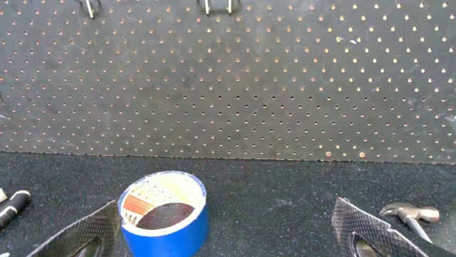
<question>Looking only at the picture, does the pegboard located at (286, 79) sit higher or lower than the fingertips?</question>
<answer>higher</answer>
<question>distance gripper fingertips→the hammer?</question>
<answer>10.8 in</answer>
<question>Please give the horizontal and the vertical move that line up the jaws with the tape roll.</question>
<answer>left: 3.4 in / down: 6.0 in</answer>
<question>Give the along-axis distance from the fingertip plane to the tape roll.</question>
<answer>5.6 in</answer>
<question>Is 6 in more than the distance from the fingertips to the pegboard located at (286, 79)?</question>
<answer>no</answer>
